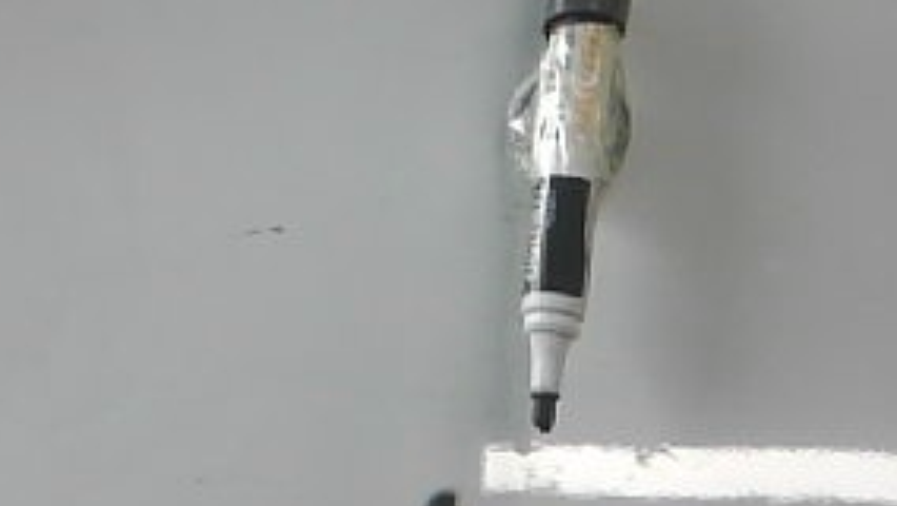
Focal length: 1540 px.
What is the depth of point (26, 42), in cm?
38.7
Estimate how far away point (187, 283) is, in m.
0.376
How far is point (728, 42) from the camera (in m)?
0.389
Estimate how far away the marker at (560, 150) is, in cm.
36.5
